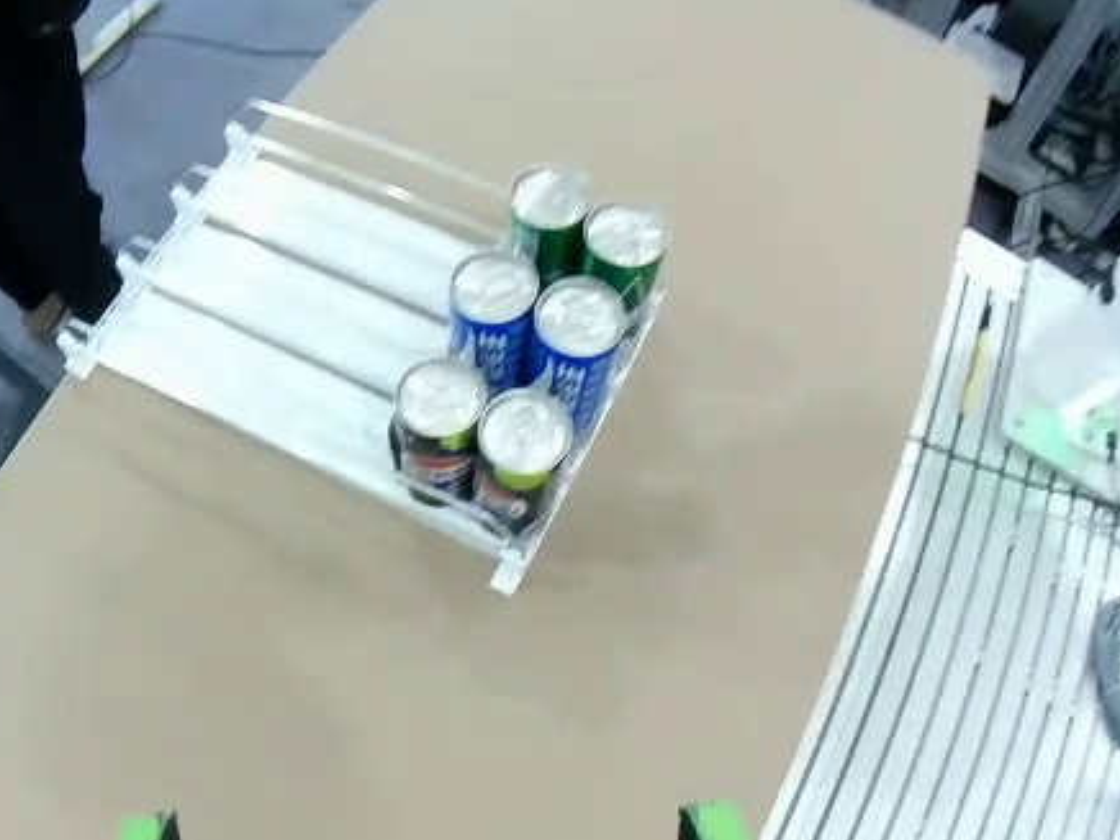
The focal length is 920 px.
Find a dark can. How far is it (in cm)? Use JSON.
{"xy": [522, 427], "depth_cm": 51.0}
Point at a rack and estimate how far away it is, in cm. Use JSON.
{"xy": [283, 306], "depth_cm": 67.8}
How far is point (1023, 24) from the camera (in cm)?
164.1
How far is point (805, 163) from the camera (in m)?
0.728
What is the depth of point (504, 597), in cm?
60.8
